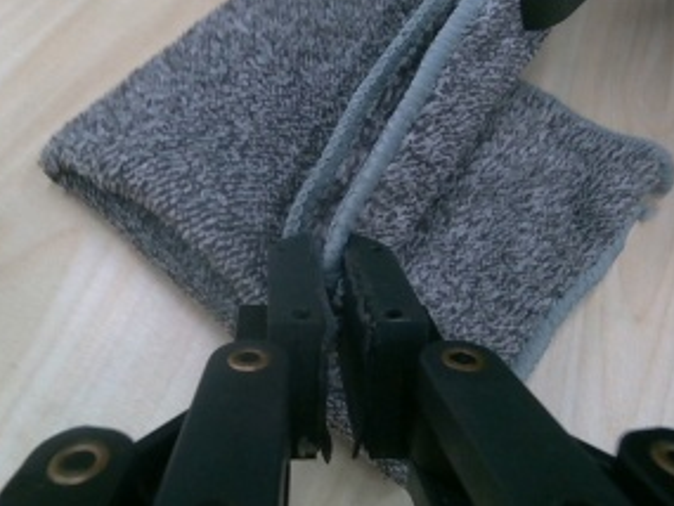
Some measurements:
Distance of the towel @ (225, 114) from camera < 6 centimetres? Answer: no
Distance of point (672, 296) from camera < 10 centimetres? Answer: no
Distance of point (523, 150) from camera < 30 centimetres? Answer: yes
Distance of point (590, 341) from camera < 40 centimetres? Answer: yes
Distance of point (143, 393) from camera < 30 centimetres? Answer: yes
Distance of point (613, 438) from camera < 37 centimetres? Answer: yes
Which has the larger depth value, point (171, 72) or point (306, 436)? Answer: point (171, 72)
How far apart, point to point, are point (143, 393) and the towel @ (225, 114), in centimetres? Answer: 7.7
